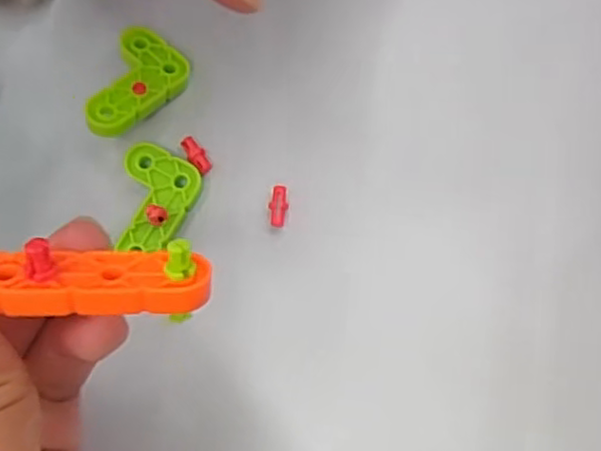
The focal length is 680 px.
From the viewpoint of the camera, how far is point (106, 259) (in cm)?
13.7

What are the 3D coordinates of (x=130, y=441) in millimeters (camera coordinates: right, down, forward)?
(-48, 61, 197)

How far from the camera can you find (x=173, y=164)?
0.21 m

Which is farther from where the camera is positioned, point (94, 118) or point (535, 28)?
point (535, 28)

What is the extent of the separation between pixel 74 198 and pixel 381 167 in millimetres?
96

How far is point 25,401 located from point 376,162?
5.03 inches

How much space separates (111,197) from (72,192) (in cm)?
1.2

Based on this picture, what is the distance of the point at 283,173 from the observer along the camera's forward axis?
0.22 meters

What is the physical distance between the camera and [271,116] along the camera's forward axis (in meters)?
0.22

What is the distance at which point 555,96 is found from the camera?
221 millimetres

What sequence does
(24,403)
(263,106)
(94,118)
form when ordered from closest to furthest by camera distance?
(24,403) → (94,118) → (263,106)

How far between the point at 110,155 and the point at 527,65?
139 millimetres

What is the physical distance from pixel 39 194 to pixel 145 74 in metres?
0.05

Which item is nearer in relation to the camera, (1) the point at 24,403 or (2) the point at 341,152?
(1) the point at 24,403

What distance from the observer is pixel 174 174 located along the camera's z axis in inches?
8.37

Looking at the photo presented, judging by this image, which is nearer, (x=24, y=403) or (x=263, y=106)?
(x=24, y=403)

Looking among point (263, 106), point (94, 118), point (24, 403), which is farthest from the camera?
point (263, 106)

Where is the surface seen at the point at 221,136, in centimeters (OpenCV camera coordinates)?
(-2.5, -2.9, 22.0)

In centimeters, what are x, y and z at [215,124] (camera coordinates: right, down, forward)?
(-2.7, -3.2, 22.1)

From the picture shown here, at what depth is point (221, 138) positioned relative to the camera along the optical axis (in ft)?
0.72

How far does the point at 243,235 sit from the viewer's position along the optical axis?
21.1 cm

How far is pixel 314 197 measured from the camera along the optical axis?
21.4 centimetres
